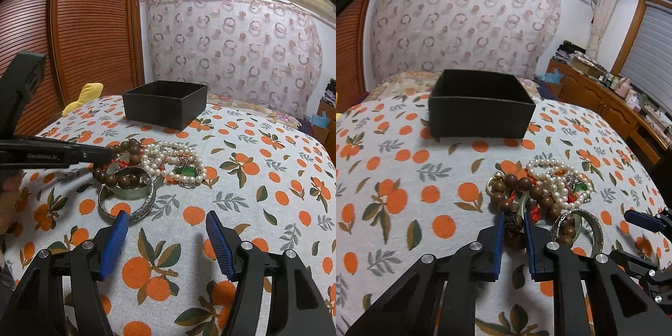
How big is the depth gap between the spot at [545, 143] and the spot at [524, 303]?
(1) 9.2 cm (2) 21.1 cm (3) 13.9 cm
(3) 13.9 cm
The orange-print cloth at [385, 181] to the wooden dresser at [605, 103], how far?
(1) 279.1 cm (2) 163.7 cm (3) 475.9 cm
(2) 163.7 cm
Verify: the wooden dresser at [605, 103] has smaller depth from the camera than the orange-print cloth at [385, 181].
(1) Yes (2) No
(2) No
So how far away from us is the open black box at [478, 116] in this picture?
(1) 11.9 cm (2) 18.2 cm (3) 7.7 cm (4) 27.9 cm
(2) 18.2 cm
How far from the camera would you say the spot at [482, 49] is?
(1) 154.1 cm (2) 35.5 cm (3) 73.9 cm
(1) 154.1 cm
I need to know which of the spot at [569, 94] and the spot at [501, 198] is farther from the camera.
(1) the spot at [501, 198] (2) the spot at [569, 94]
(2) the spot at [569, 94]
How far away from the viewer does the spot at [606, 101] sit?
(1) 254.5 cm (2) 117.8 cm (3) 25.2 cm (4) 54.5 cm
(2) 117.8 cm
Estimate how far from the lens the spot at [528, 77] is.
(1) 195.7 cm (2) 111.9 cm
(1) 195.7 cm
